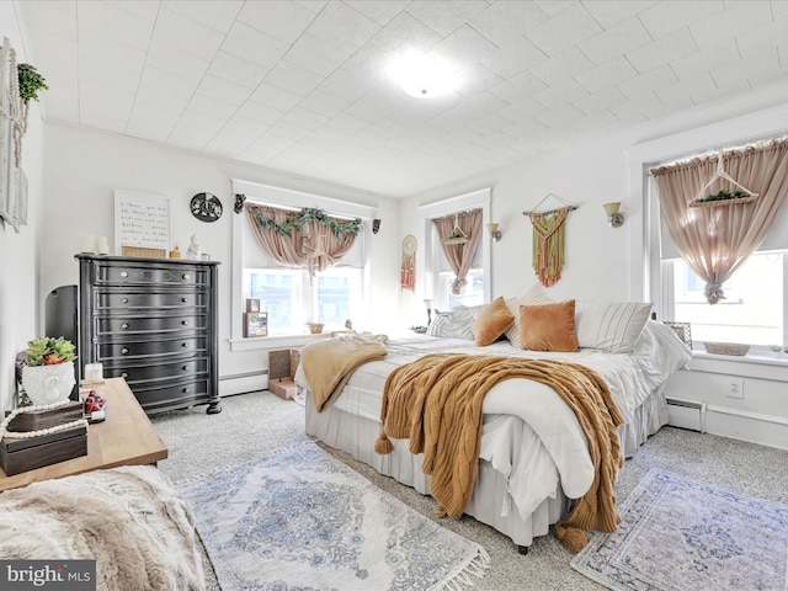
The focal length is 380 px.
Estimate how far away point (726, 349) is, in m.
2.982
